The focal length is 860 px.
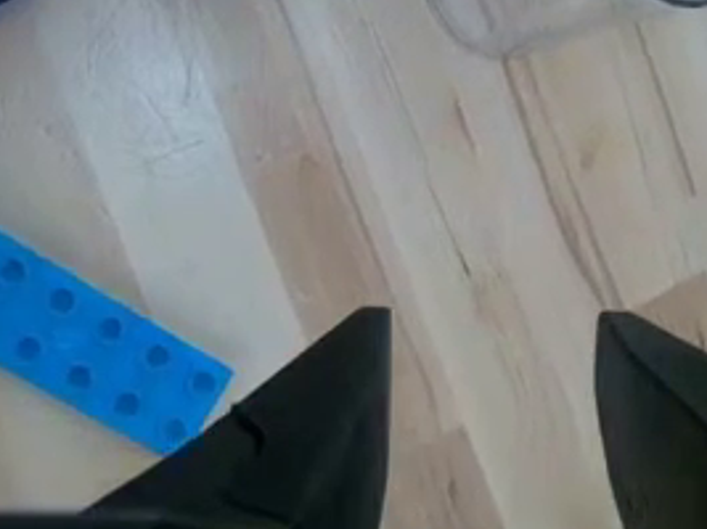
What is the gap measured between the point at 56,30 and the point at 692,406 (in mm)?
245

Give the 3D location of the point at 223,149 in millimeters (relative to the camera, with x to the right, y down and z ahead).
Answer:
(-43, -39, 289)

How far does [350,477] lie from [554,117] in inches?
11.11

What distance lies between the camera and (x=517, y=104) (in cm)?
33.1

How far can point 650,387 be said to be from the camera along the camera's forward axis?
8.5cm

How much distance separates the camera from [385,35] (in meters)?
0.31

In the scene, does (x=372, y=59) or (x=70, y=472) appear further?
(x=372, y=59)

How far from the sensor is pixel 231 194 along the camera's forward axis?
0.29 metres

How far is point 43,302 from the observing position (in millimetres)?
256

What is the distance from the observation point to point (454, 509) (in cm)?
31.6

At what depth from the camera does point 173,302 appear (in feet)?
0.93

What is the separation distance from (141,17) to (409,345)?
0.14m

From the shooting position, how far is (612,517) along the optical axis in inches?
13.45

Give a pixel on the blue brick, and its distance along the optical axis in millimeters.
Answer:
(56, 331), 259 millimeters

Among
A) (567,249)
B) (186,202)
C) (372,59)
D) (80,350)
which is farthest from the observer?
(567,249)

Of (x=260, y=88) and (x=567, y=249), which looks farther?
(x=567, y=249)

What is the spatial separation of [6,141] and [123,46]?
0.05 m

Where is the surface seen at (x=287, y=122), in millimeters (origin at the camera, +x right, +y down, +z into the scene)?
(-22, -49, 297)
